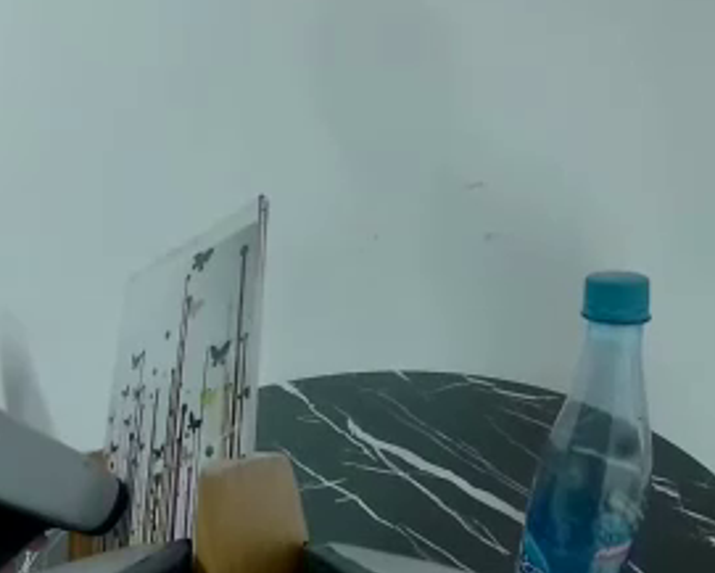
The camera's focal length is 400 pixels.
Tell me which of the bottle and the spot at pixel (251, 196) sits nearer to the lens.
the bottle

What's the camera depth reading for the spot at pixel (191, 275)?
about 13.6 centimeters

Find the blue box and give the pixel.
not found

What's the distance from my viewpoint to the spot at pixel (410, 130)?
about 61.1 centimeters

